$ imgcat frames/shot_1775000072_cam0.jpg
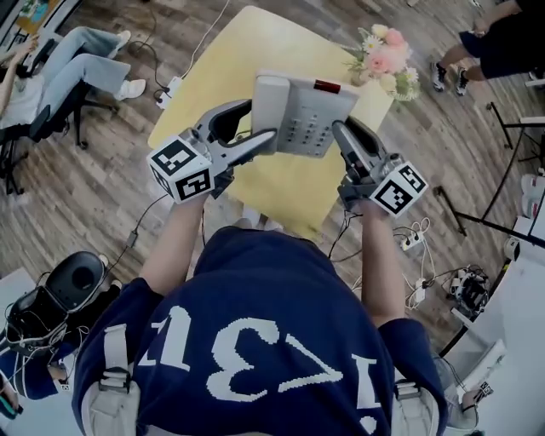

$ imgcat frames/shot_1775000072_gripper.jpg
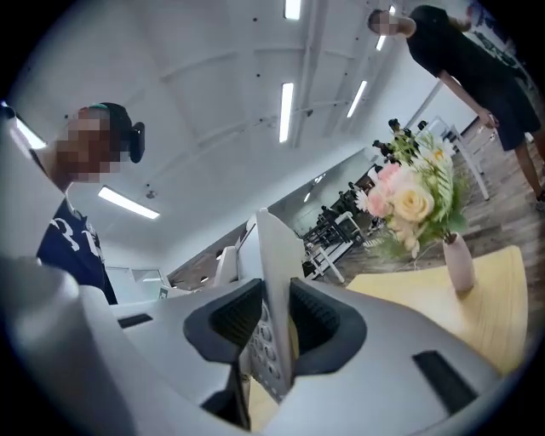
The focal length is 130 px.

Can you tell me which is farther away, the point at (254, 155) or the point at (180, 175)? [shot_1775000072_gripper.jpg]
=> The point at (254, 155).
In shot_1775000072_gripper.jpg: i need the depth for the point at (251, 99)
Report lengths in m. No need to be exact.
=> About 2.3m.
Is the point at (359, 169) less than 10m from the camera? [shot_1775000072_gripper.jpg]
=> Yes.
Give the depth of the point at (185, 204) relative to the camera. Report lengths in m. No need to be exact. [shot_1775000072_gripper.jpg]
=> About 3.6m.
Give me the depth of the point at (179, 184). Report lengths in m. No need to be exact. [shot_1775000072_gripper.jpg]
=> About 3.0m.
